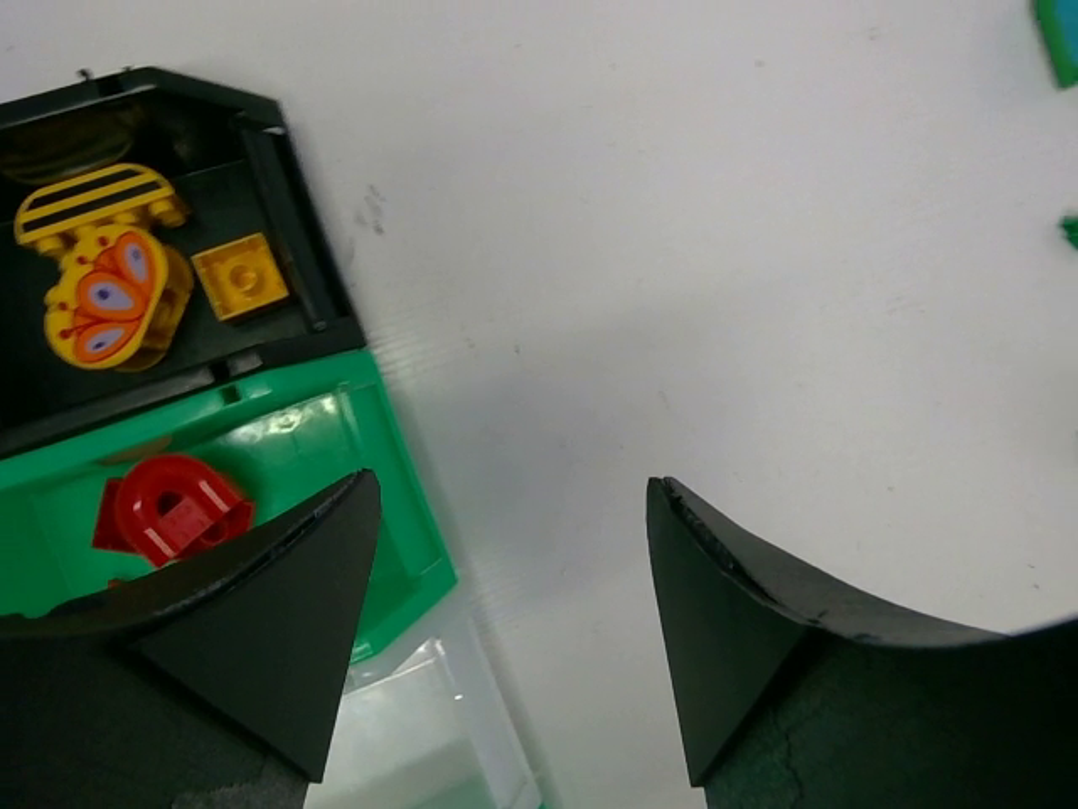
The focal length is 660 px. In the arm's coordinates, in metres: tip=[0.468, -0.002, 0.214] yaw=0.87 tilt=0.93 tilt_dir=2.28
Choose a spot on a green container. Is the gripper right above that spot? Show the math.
Green container: at (293, 428)
Spot straight below the gripper: (447, 453)
Offset right in the picture ≈ -0.077 m
Offset up in the picture ≈ 0.012 m
Picture right, in the arm's axes = (cos(yaw), sin(yaw)) = (cos(0.87), sin(0.87)) = (0.645, 0.764)
Picture up, in the arm's axes = (-sin(yaw), cos(yaw)) = (-0.764, 0.645)
Move = offset right × picture right + offset up × picture up = -0.077 × (0.645, 0.764) + 0.012 × (-0.764, 0.645) = (-0.059, -0.051) m
Target = tip + move = (0.468, -0.002) + (-0.059, -0.051) = (0.409, -0.053) m
Length of the move = √((-0.059)² + (-0.051)²) = 0.078 m
Lined up (within 0.02 m)? 0.078 ≥ 0.02, so no
